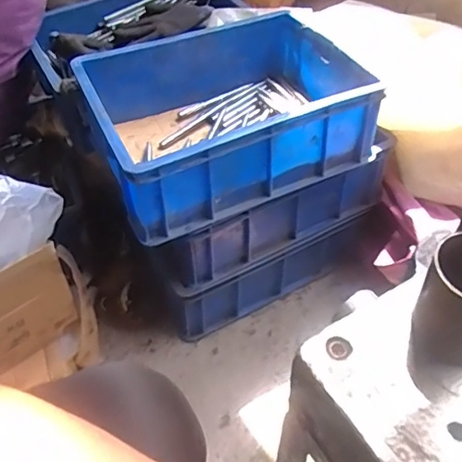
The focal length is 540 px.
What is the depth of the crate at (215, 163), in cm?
83.5
